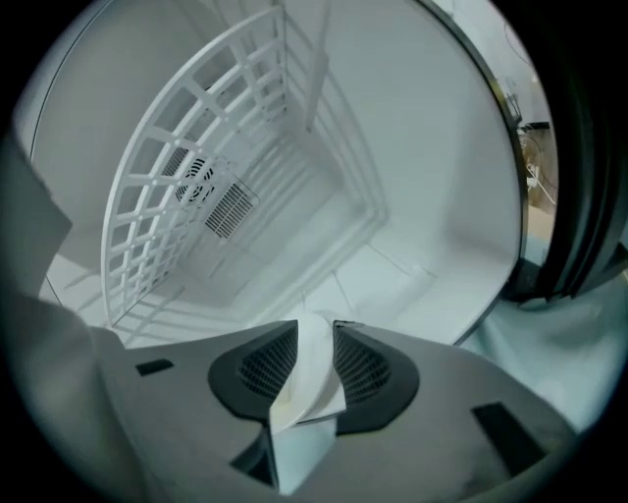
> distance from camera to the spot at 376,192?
~166 mm
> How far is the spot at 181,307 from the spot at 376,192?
~353 mm
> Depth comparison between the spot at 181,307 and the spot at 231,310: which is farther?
the spot at 231,310
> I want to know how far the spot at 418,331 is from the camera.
~82 mm
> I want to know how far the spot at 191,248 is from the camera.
~225 mm
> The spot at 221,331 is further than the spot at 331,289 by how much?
~41 mm
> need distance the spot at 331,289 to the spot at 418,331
~117 mm
